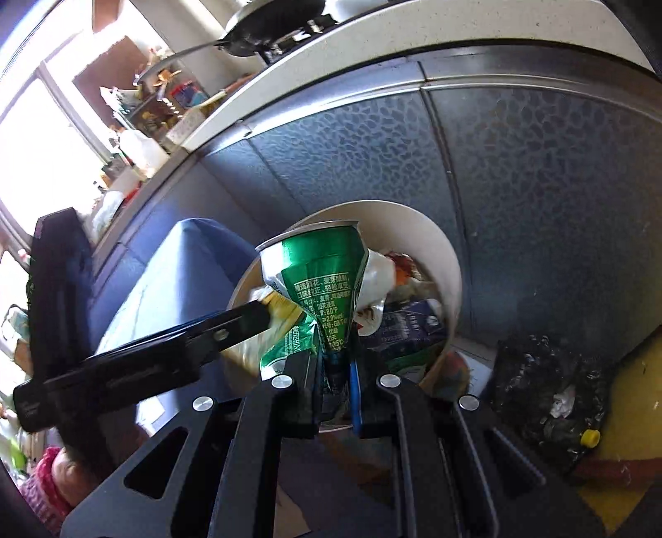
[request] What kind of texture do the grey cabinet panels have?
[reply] A mottled, pebble-like pattern
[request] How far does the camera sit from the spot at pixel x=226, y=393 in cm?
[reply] Looks like 17.5 centimeters.
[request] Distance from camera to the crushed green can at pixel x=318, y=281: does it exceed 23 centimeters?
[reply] No
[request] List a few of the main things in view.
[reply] Green can, trash bin, black gripper, cabinets, pan, black plastic bag
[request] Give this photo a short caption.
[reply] Gripper holding a crushed can over a bin
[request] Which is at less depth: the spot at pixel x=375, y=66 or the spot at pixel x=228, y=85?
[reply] The spot at pixel x=375, y=66, it seems.
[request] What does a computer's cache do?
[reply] It keeps recently or frequently used data close at hand so it can be reached faster.
